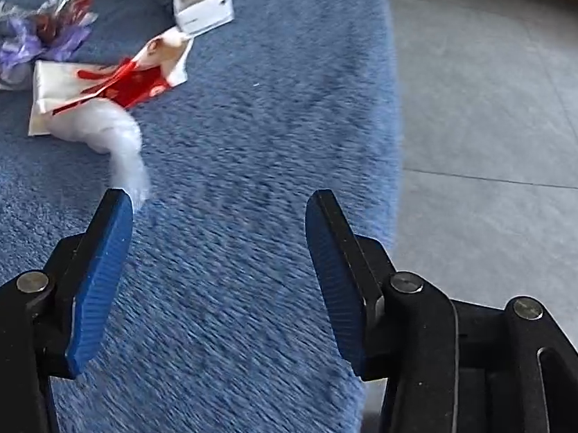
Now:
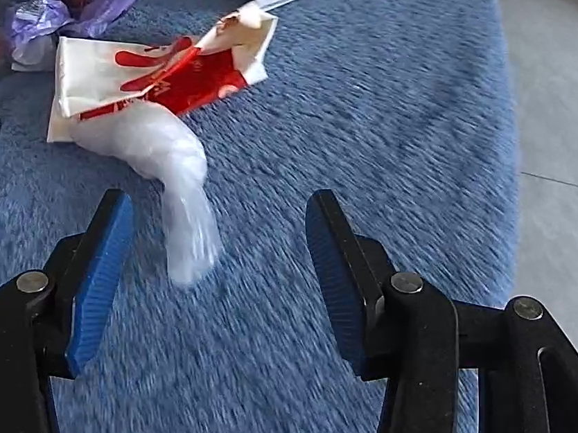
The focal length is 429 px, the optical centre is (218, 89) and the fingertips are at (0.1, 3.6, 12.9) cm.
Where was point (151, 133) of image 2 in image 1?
[100, 116]
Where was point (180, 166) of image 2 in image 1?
[121, 137]
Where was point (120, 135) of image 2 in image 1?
[79, 121]
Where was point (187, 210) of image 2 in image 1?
[126, 168]
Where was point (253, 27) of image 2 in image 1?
[175, 46]
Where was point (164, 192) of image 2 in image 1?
[111, 158]
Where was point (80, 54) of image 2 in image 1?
[51, 71]
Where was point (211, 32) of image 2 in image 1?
[143, 50]
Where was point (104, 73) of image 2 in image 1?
[69, 83]
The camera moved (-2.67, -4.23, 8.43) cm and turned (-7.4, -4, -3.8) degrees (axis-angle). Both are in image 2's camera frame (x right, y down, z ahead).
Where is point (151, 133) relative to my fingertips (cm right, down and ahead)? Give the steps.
Same point in image 1: (100, 116)
Lens distortion: small
With the camera's turn undone = (100, 116) rotated by (7.4, 4, 3.8) degrees = (132, 54)
Disparity in y = 54 - 133 = -79 px
Pixels from centre = 54 - 89 = -35 px
Depth = (focal length × move down - pixels from centre × move ahead) / disparity = (429 × (-4.23) - (-35) × 8.43) / (-79) = (-1814.67 - (-295.05)) / (-79) = -1519.62 / (-79) = 19.2 cm
Right of the camera = (x - centre x) × depth / focal length = (151 - 218) × 19.2 / 429 = -3.0 cm
Down from the camera = (y - centre y) × depth / focal length = (133 - 89) × 19.2 / 429 = 2.0 cm
Offset = (right, down, depth) - fingertips = (-3.0, 2.0, 19.2) - (0.1, 3.6, 12.9) = (-3.1, -1.6, 6.3) cm
Between the fingers? no
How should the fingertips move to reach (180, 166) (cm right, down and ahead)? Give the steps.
Same point in image 1: (121, 137)
Lens distortion: small
With the camera's turn undone = (121, 137) rotated by (7.4, 4, 3.8) degrees = (151, 76)
Disparity in y = 76 - 166 = -90 px
Pixels from centre = 76 - 89 = -13 px
Depth = (focal length × move down - pixels from centre × move ahead) / disparity = (429 × (-4.23) - (-13) × 8.43) / (-90) = (-1814.67 - (-109.59)) / (-90) = -1705.08 / (-90) = 18.9 cm
Right of the camera = (x - centre x) × depth / focal length = (180 - 218) × 18.9 / 429 = -1.7 cm
Down from the camera = (y - centre y) × depth / focal length = (166 - 89) × 18.9 / 429 = 3.4 cm
Offset = (right, down, depth) - fingertips = (-1.7, 3.4, 18.9) - (0.1, 3.6, 12.9) = (-1.8, -0.2, 6.0) cm
Between the fingers? no
